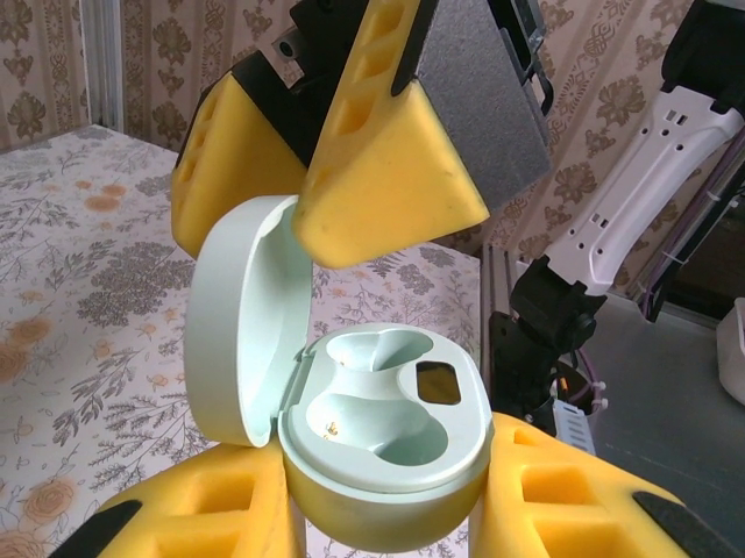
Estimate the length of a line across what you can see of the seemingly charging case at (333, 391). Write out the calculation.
Physical span ≈ 5.7 cm
Endpoints: (196, 266), (467, 514)
Apparent span = √((467 − 196)² + (514 − 266)²) = 367 px
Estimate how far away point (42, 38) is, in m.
0.67
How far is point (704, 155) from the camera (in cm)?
39.3
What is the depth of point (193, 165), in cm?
15.4
